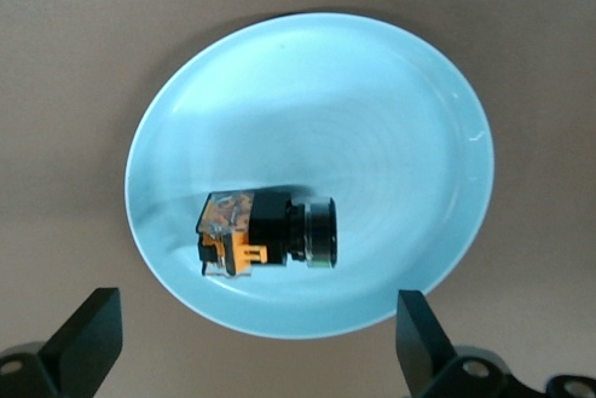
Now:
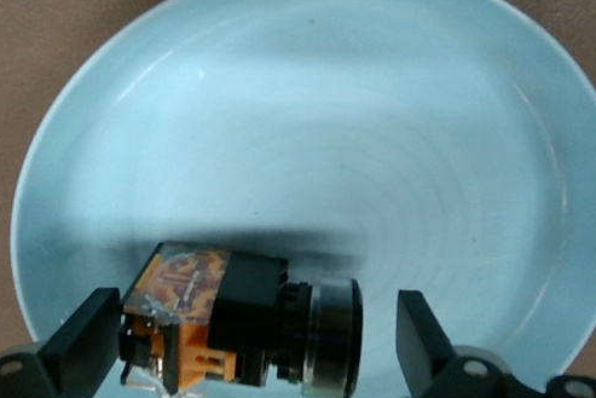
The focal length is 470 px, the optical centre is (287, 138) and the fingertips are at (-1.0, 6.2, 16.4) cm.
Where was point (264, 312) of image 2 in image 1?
[278, 222]
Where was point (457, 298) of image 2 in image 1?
[403, 202]
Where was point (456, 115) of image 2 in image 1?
[382, 90]
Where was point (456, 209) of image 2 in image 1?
[393, 148]
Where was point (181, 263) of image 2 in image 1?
[225, 203]
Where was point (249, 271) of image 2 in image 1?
[266, 202]
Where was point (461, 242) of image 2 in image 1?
[399, 167]
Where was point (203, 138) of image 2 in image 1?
[227, 126]
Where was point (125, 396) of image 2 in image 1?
[202, 289]
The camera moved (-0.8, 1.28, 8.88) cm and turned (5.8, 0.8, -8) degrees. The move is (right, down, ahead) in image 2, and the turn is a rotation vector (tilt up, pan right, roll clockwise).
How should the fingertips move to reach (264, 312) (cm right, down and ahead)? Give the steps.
Same point in image 1: (278, 222)
Lens distortion: small
With the camera's turn undone = (278, 222) rotated by (-5.8, -0.8, 8) degrees = (256, 269)
Disparity in y = 269 - 312 = -43 px
Pixels from centre = 269 - 138 = 131 px
Depth = (focal length × move down - pixels from centre × move ahead) / disparity = (470 × 1.28 - 131 × 8.88) / (-43) = (601.6 - 1163.28) / (-43) = -561.68 / (-43) = 13.1 cm
Right of the camera = (x - centre x) × depth / focal length = (264 - 287) × 13.1 / 470 = -0.6 cm
Down from the camera = (y - centre y) × depth / focal length = (312 - 138) × 13.1 / 470 = 4.8 cm
Offset = (right, down, depth) - fingertips = (-0.6, 4.8, 13.1) - (-1.0, 6.2, 16.4) = (0.4, -1.4, -3.3) cm
Between the fingers? maybe
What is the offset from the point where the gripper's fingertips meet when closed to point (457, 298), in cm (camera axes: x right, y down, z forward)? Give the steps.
Same point in image 1: (403, 202)
Lens distortion: small
With the camera's turn undone = (403, 202) rotated by (-5.8, -0.8, 8) degrees = (385, 266)
Disparity in x = 385 - 457 = -72 px
Pixels from centre = 385 - 287 = 98 px
Depth = (focal length × move right - pixels from centre × move ahead) / disparity = (470 × (-0.8) - 98 × 8.88) / (-72) = (-376 - 870.24) / (-72) = -1246.24 / (-72) = 17.3 cm
Right of the camera = (x - centre x) × depth / focal length = (457 - 287) × 17.3 / 470 = 6.3 cm
Down from the camera = (y - centre y) × depth / focal length = (298 - 138) × 17.3 / 470 = 5.9 cm
Offset = (right, down, depth) - fingertips = (6.3, 5.9, 17.3) - (-1.0, 6.2, 16.4) = (7.3, -0.3, 0.9) cm
Between the fingers? no
